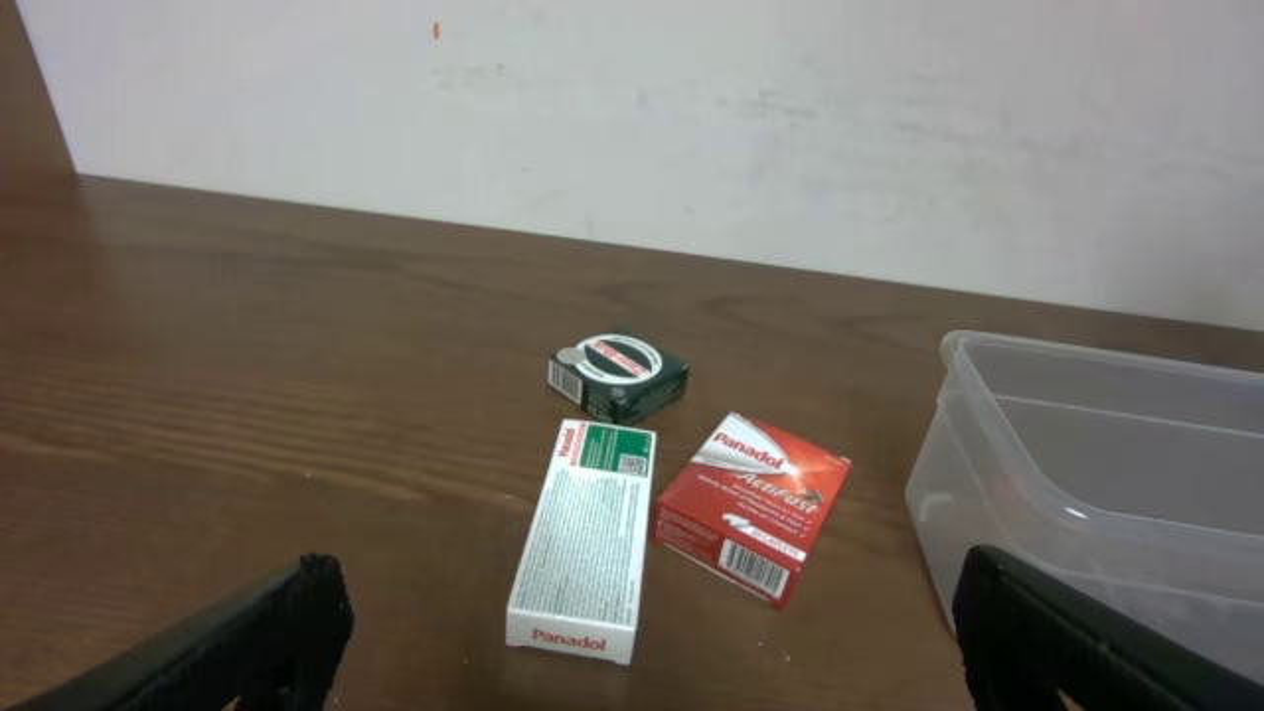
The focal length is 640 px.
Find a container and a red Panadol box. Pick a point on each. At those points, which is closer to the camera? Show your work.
Container: at (1091, 467), depth: about 35.3 cm
Red Panadol box: at (747, 500), depth: about 30.1 cm
Compare the depths: 30.1 < 35.3
Closer to the camera: red Panadol box
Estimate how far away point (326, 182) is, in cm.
59.1
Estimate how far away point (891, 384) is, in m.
0.460
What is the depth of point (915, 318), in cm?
55.3
